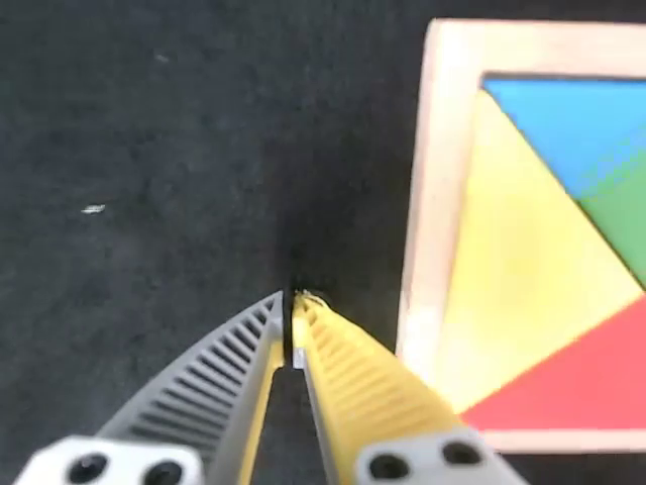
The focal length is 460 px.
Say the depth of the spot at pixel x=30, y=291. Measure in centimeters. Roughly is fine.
approximately 13 centimeters
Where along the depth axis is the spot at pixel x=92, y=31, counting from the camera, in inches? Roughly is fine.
approximately 4 inches
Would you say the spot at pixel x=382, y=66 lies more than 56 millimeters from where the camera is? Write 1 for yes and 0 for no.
1
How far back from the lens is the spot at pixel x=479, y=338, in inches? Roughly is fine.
approximately 5 inches
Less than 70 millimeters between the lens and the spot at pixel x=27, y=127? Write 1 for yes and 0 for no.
0
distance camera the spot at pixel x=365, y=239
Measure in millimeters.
approximately 118 millimeters
